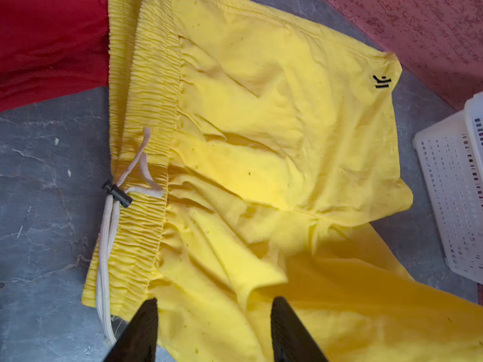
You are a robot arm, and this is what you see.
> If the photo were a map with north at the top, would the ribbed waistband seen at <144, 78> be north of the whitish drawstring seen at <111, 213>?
Yes.
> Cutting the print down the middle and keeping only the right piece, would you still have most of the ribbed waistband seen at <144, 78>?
No.
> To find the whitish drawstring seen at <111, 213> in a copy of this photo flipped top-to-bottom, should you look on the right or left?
Left.
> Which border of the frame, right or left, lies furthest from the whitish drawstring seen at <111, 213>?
Right.
